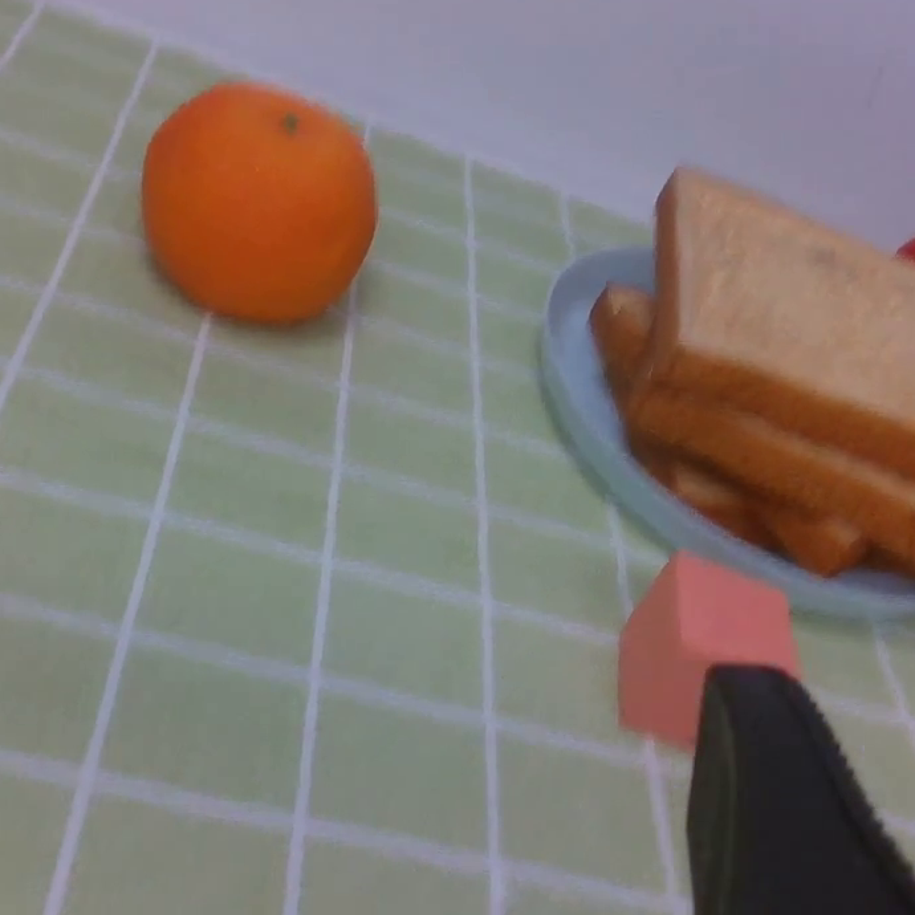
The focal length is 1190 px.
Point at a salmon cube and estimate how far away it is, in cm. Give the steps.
Location: (684, 623)
Edges: (673, 747), (742, 576)
Size in pixels = √((742 - 673)² + (747 - 576)²) = 184 px
Actual size ≈ 4.9 cm
Depth = focal length · actual size / size in pixels = 1190 · 4.9 / 184 = 31.7 cm
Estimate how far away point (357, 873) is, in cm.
25.2
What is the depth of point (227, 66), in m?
0.53
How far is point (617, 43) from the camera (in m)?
0.53
